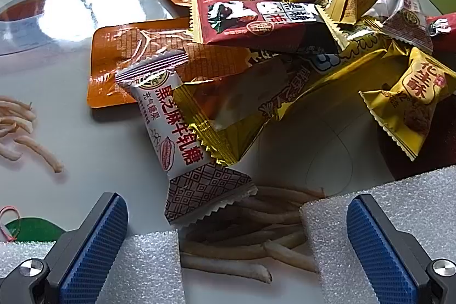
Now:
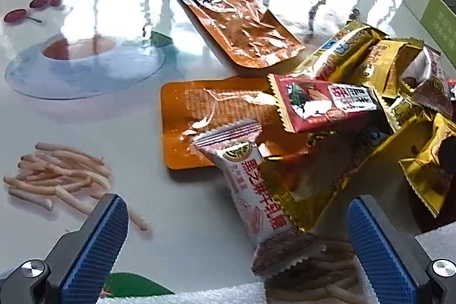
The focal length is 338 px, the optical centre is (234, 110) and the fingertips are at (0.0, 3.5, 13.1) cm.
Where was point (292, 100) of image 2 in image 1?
[211, 17]
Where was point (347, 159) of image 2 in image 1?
[283, 82]
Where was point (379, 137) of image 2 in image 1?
[328, 60]
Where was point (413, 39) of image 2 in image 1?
out of view
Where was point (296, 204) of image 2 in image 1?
[216, 134]
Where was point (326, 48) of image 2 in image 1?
out of view
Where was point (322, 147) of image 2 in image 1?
[252, 68]
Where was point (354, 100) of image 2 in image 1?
[288, 14]
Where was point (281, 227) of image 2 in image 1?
[197, 162]
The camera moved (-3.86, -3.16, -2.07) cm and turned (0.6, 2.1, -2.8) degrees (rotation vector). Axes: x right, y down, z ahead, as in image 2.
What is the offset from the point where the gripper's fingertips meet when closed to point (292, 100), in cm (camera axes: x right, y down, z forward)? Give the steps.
In image 1: (211, 17)
Lens distortion: small
Corrected for the turn = (211, 17) rotated by (-0.6, -2.1, 2.8) degrees = (203, 19)
Shift in x = 203 − 292 = -89 px
Pixels from centre = 203 − 234 = -31 px
Depth = (focal length × move right − pixels from centre × move ahead) / shift = (338 × (-3.86) − (-31) × (-2.07)) / (-89) = (-1304.68 − 64.17) / (-89) = -1368.85 / (-89) = 15.4 cm
Right of the camera = (x − centre x) × depth / focal length = (292 − 234) × 15.4 / 338 = 2.6 cm
Down from the camera = (y − centre y) × depth / focal length = (100 − 110) × 15.4 / 338 = -0.5 cm
Offset = (right, down, depth) − fingertips = (2.6, -0.5, 15.4) − (0.0, 3.5, 13.1) = (2.6, -4.0, 2.3) cm
If I closed now, would that point be between the fingertips? no
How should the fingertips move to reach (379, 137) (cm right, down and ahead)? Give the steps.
In image 1: (328, 60)
Lens distortion: large, but it mostly cancels out here
Corrected for the turn = (328, 60) rotated by (-0.6, -2.1, 2.8) degrees = (317, 68)
Shift in y = 68 − 137 = -69 px
Pixels from centre = 68 − 110 = -42 px
Depth = (focal length × move down − pixels from centre × move ahead) / shift = (338 × (-3.16) − (-42) × (-2.07)) / (-69) = (-1068.08 − 86.94) / (-69) = -1155.02 / (-69) = 16.7 cm
Right of the camera ≈ 7.7 cm
Down from the camera ≈ 1.4 cm
Offset = (right, down, depth) − fingertips = (7.7, 1.4, 16.7) − (0.0, 3.5, 13.1) = (7.7, -2.1, 3.6) cm
If I closed now, would that point be between the fingertips? no
